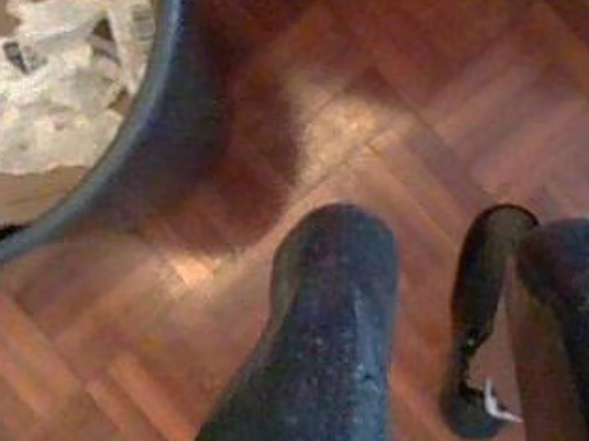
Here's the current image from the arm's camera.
Prompt: How far does the camera sit from the point at (365, 380) (cm)?
Response: 6.6 centimeters

Prompt: Estimate the distance that separates the point at (23, 172) and the point at (85, 200). In cm, please.
Response: 15.5 centimeters

Prompt: Which has the larger distance to the camera, the point at (23, 172) or the point at (85, 200)?
Response: the point at (23, 172)

Prompt: Which one is more in the foreground, the point at (14, 316) or the point at (300, 341)?
Response: the point at (300, 341)

Prompt: What's the depth of the point at (316, 404) in this frame (cm)?
Response: 6.2 centimeters

Prompt: What distance separates the point at (546, 113) from the camera (cm)?
Response: 61.0 centimeters

Prompt: The point at (365, 380) from the point at (300, 341), distance (cm)?
Response: 0.7 centimeters

